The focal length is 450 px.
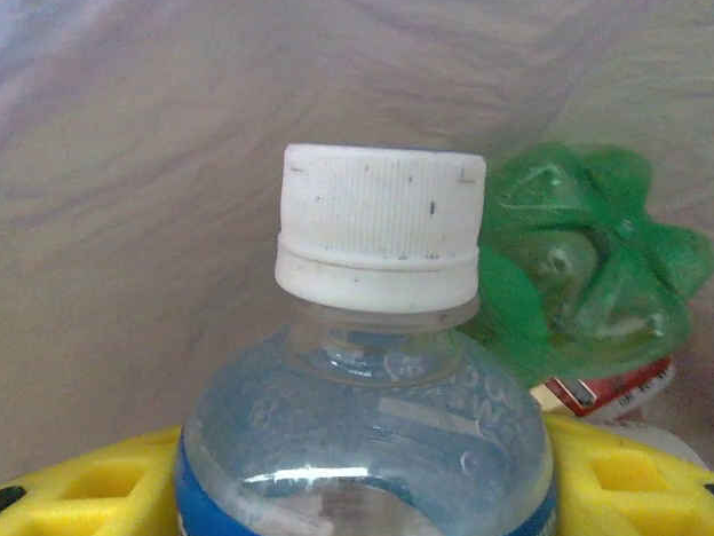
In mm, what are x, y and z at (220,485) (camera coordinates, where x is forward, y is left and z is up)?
(57, 18, -28)

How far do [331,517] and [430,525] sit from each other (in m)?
0.012

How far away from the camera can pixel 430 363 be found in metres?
0.068

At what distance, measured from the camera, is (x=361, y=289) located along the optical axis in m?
0.060

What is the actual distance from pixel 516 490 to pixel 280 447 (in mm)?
31

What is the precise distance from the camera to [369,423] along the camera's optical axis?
0.192ft

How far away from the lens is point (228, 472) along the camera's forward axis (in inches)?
2.28

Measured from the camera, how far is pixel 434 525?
51 millimetres

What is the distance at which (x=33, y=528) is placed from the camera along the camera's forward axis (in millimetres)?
54

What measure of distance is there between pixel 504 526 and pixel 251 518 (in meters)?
0.030

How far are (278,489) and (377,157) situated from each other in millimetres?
43

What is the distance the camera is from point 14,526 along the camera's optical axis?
5.3 cm

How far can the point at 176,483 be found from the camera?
2.46 inches

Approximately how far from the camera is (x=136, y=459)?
6.5 centimetres

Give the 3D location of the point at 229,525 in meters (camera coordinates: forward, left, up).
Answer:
(0.054, 0.016, -0.032)

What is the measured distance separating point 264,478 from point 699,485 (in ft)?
0.190

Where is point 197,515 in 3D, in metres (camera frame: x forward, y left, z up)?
(0.056, 0.020, -0.032)
